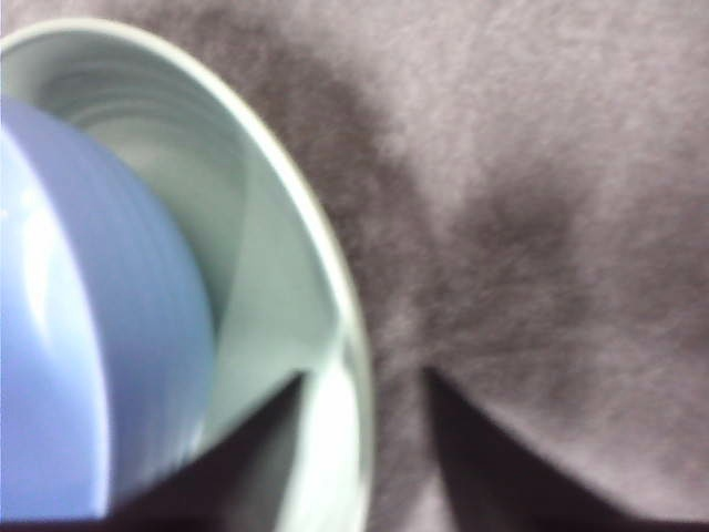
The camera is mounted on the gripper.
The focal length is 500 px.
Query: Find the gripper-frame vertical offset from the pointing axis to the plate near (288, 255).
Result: up 3.1 centimetres
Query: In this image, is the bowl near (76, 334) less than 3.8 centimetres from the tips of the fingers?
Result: no
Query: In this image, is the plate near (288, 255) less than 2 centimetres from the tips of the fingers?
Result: no
